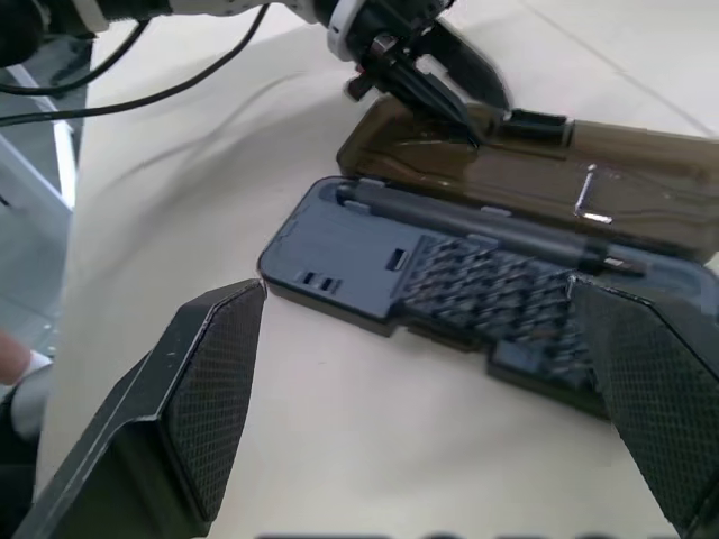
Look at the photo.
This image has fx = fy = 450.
Pixel (694, 316) lies at roughly 0.071 m from the camera.
Pixel (709, 290) sits 0.188 m from the camera.
From the lens, pixel (710, 240) is about 0.208 m away.
Relative to the camera, pixel (429, 437) sits at a depth of 0.180 m.
The distance from the camera to pixel (697, 319) comes out to 0.070 m.
Pixel (610, 179) sits 0.239 m from the camera.
The estimated distance from pixel (694, 316) to pixel (709, 290) is 0.153 m.
In camera coordinates, pixel (338, 258) has a depth of 0.227 m.
